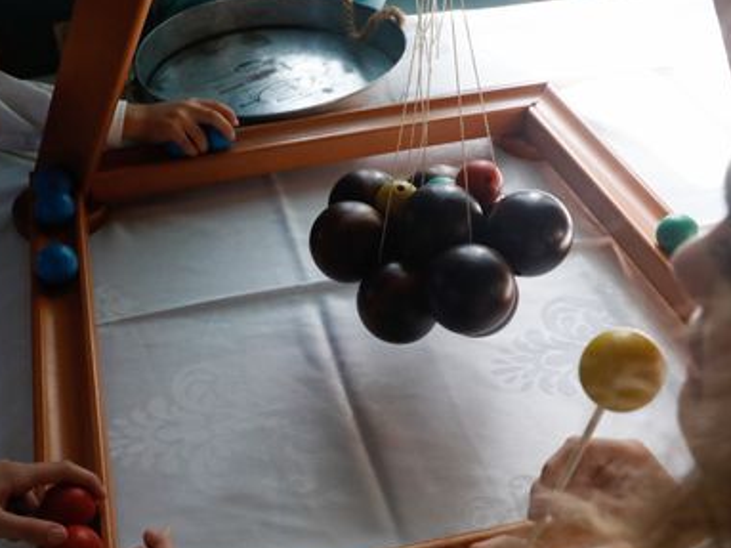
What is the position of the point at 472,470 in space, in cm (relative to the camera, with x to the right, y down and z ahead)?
(7, 14, 66)

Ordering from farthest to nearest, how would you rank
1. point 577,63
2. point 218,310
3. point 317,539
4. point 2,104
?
point 577,63, point 2,104, point 218,310, point 317,539

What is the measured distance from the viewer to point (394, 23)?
3.71ft

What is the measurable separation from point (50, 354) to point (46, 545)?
7.3 inches

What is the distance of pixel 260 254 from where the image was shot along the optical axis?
34.2 inches

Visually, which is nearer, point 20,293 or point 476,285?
point 476,285

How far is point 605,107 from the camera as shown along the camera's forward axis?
1.05 metres

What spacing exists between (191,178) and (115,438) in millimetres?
343

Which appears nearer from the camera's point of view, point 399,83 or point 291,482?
point 291,482

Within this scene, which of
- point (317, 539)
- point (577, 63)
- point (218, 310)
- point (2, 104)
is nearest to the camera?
point (317, 539)

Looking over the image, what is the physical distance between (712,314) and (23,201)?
0.68 m

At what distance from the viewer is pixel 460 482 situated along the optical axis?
650 mm

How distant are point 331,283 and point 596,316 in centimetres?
23

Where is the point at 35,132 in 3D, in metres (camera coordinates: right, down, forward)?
(-0.35, -0.15, 0.99)

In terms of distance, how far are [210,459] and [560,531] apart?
24cm

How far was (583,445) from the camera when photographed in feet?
1.87

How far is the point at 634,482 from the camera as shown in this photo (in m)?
0.62

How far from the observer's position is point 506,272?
2.18 ft

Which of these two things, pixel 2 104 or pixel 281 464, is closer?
pixel 281 464

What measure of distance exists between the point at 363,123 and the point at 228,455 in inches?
16.9

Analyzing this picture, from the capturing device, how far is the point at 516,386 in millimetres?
722

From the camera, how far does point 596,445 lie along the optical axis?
64cm

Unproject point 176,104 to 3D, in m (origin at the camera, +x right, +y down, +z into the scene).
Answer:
(-0.19, -0.17, 0.94)
